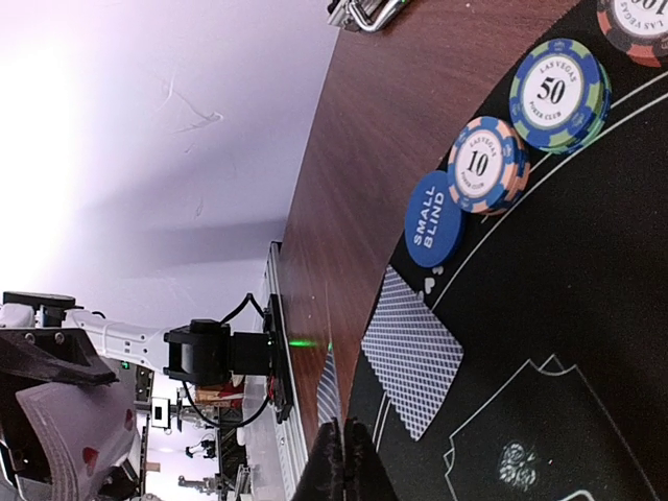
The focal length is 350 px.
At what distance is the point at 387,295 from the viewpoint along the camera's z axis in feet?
0.690

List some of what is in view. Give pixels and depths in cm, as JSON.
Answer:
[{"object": "small-blind button", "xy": [433, 219], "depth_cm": 16.7}]

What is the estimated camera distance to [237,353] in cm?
46.0

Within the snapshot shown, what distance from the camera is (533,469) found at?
0.308 ft

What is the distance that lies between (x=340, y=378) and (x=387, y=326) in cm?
9.3

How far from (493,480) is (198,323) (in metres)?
0.408

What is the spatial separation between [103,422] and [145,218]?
51.0cm

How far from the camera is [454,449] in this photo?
13.5 centimetres

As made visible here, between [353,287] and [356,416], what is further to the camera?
[353,287]

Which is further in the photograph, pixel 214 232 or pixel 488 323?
pixel 214 232

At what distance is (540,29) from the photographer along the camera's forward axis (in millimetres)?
110

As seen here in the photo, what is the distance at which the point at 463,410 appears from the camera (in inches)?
5.30

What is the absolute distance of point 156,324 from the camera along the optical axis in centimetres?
71.3

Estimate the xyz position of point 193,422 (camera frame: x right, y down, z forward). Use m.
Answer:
(-1.404, 1.681, 2.940)

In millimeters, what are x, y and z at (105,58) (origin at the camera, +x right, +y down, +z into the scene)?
(-335, -271, 382)

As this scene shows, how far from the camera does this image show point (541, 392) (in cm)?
10.0

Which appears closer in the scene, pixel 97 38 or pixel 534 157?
pixel 534 157

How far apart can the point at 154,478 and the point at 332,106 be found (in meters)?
3.470
